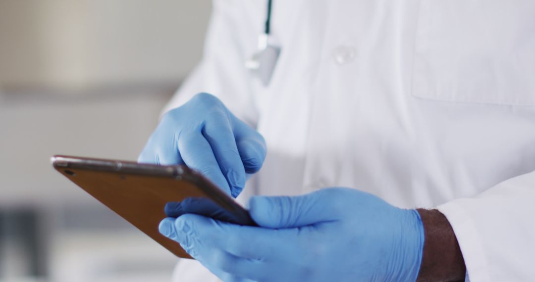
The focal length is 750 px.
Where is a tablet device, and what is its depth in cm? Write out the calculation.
Position in the image: (151, 192)
Endpoints: (53, 165), (255, 224)
Size in the image = √((255 − 53)² + (224 − 165)²) = 210 px
True size ≈ 16.9 cm
Depth = focal length × true size ÷ size in the image = 750 × 16.9 ÷ 210 = 60.4 cm
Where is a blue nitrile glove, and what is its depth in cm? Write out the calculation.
Position in the image: (207, 143)
Endpoints: (156, 128), (262, 159)
Size in the image = √((262 − 156)² + (159 − 128)²) = 110 px
True size ≈ 10.9 cm
Depth = focal length × true size ÷ size in the image = 750 × 10.9 ÷ 110 = 74.3 cm
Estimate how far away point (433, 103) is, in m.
0.73
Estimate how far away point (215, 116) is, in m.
0.74
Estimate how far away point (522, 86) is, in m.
0.70
